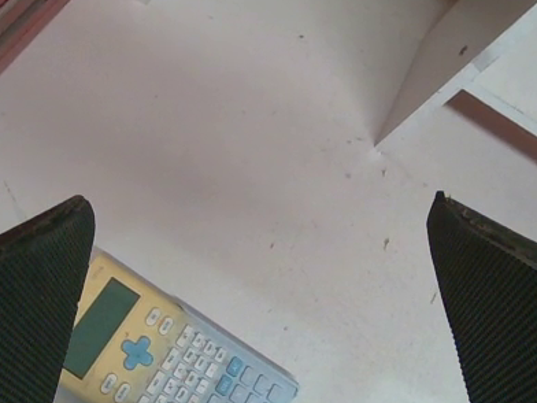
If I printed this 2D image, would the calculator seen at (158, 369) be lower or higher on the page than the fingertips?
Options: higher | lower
lower
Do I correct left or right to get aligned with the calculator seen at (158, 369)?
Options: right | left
left
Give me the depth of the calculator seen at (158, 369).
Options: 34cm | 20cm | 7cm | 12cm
34cm
